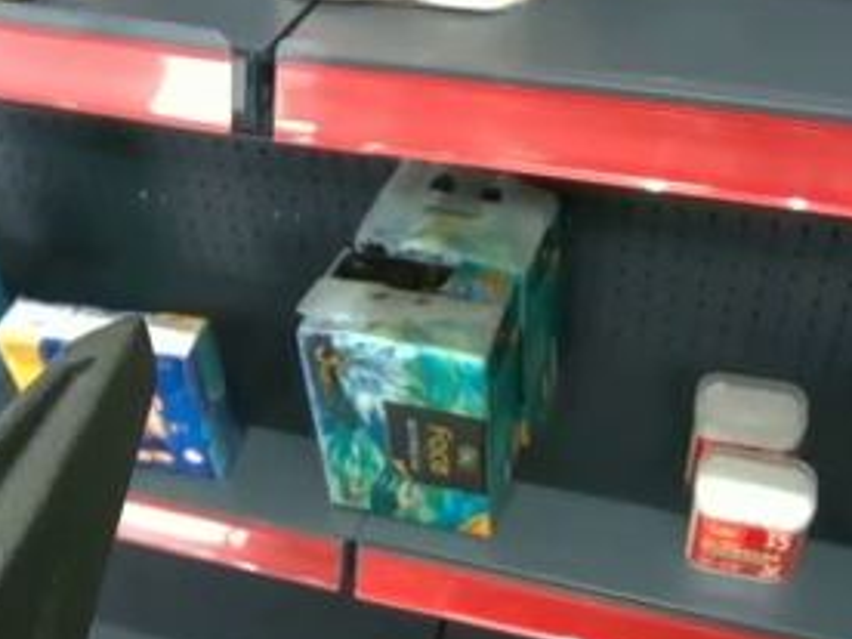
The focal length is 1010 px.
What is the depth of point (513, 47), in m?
0.500
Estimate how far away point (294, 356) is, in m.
0.908
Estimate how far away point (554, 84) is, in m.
0.475
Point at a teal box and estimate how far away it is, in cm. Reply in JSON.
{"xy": [405, 322], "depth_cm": 65.9}
